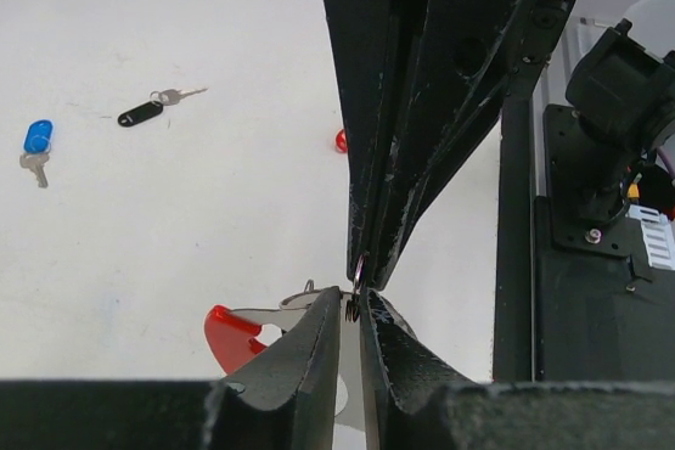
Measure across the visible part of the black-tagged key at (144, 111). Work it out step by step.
Real size ≈ 4.8 cm
Opposite edges: (118, 123), (162, 104)
Apparent size = sqrt((162 - 118)^2 + (123 - 104)^2) = 48 px
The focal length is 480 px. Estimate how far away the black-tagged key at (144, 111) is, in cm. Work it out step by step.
Distance from the camera = focal length * real size / apparent size = 480 * 4.8 / 48 = 48.0 cm
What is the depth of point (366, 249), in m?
0.149
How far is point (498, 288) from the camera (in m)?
0.410
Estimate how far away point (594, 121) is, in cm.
39.4
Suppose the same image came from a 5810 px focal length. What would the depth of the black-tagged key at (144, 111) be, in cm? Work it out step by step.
Distance from the camera = focal length * real size / apparent size = 5810 * 4.8 / 48 = 581.0 cm
